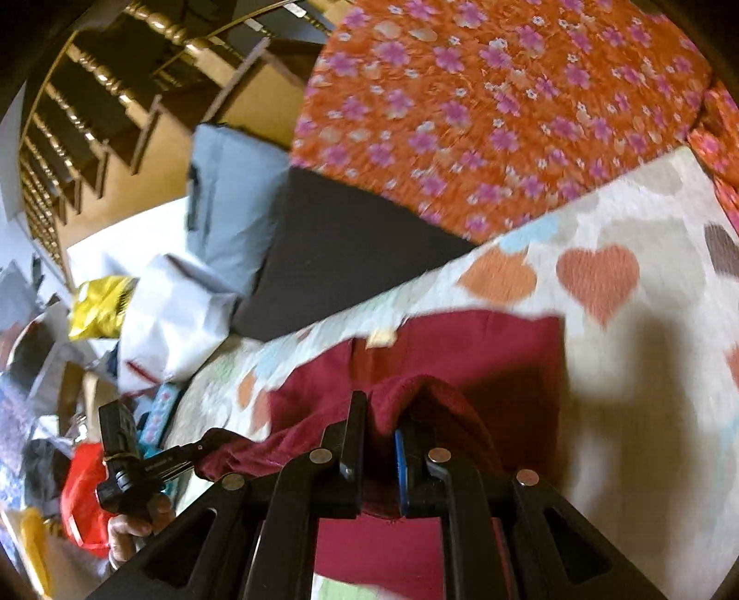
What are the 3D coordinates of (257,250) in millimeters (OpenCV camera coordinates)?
(-231, -155, 529)

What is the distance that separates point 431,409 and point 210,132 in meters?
0.590

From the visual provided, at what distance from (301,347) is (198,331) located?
1.227 ft

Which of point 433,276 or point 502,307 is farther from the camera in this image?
point 433,276

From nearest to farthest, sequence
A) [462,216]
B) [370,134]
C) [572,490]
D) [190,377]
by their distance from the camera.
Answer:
[572,490]
[370,134]
[462,216]
[190,377]

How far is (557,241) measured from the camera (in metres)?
0.257

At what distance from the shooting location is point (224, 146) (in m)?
0.397

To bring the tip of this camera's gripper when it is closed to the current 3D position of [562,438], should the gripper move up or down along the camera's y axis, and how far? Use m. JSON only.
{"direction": "down", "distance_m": 0.045}

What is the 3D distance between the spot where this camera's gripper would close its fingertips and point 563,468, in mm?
152

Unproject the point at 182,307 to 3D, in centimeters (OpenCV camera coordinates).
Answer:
(-52.6, -5.7, 66.9)

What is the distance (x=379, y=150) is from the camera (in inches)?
11.90

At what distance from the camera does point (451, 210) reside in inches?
13.74

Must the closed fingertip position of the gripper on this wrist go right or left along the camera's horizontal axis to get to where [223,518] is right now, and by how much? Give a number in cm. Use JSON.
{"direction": "left", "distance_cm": 3.8}

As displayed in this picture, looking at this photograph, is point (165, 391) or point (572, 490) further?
point (165, 391)

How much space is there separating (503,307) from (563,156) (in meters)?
0.212

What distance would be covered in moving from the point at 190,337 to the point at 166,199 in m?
0.393

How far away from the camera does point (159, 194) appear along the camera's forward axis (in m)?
0.553

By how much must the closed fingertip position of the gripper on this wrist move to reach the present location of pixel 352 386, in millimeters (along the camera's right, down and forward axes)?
(-25, 37, 226)

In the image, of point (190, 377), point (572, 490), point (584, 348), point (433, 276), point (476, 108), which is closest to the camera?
point (572, 490)

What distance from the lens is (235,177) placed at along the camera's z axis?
430mm

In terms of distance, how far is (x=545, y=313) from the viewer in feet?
0.746

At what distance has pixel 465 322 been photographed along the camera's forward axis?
275mm

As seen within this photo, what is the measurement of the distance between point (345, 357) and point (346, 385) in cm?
4.4

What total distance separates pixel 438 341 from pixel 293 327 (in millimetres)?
425

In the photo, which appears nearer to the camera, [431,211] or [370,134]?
[370,134]

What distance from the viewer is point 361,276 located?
473 millimetres

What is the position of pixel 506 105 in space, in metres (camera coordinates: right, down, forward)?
(0.149, -0.244, 0.215)
